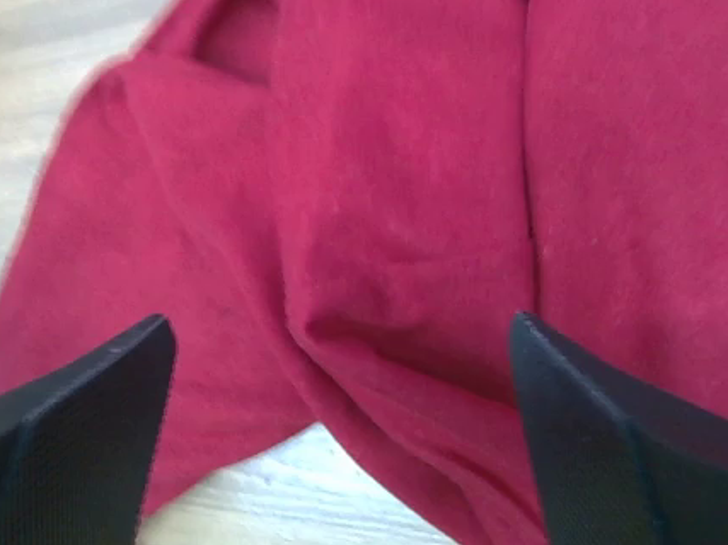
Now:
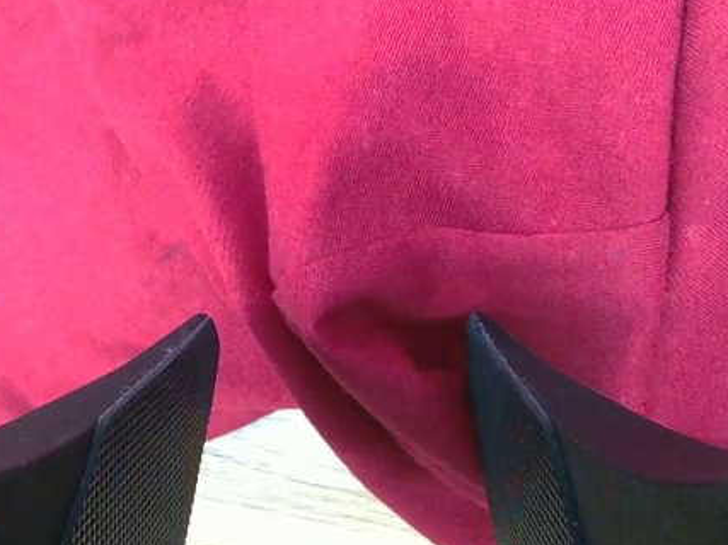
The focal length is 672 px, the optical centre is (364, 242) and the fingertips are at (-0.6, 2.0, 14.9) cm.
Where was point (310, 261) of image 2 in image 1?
[307, 295]
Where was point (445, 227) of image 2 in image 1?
[391, 262]
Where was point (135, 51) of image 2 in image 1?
[198, 175]
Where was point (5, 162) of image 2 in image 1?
[112, 259]
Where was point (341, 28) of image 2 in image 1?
[320, 144]
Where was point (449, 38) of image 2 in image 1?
[385, 143]
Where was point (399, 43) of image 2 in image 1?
[355, 149]
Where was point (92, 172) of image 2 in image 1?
[170, 259]
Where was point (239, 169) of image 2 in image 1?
[264, 245]
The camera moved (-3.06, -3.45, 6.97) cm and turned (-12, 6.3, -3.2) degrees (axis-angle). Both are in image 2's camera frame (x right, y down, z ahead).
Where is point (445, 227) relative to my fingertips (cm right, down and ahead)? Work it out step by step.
In image 1: (391, 262)
Lens distortion: small
Without the rotation = (391, 262) rotated by (12, -6.3, 3.2) degrees = (319, 119)
Disparity in x = 319 − 445 = -126 px
Pixels from centre = 319 − 364 = -45 px
Depth = (focal length × move right − pixels from centre × move ahead) / disparity = (672 × (-3.06) − (-45) × 6.97) / (-126) = (-2056.32 − (-313.65)) / (-126) = -1742.67 / (-126) = 13.8 cm
Right of the camera = (x − centre x) × depth / focal length = (445 − 364) × 13.8 / 672 = 1.7 cm
Down from the camera = (y − centre y) × depth / focal length = (227 − 242) × 13.8 / 672 = -0.3 cm
Offset = (right, down, depth) − fingertips = (1.7, -0.3, 13.8) − (-0.6, 2.0, 14.9) = (2.3, -2.3, -1.1) cm
Between the fingers? no
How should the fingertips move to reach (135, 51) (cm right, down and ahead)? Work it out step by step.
In image 1: (198, 175)
Lens distortion: small
Without the rotation = (198, 175) rotated by (12, -6.3, 3.2) degrees = (115, 10)
Disparity in y = 10 − 51 = -41 px
Pixels from centre = 10 − 242 = -232 px
Depth = (focal length × move down − pixels from centre × move ahead) / disparity = (672 × (-3.45) − (-232) × 6.97) / (-41) = (-2318.4 − (-1617.04)) / (-41) = -701.36 / (-41) = 17.1 cm
Right of the camera = (x − centre x) × depth / focal length = (135 − 364) × 17.1 / 672 = -5.8 cm
Down from the camera = (y − centre y) × depth / focal length = (51 − 242) × 17.1 / 672 = -4.9 cm
Offset = (right, down, depth) − fingertips = (-5.8, -4.9, 17.1) − (-0.6, 2.0, 14.9) = (-5.2, -6.9, 2.2) cm
Between the fingers? no
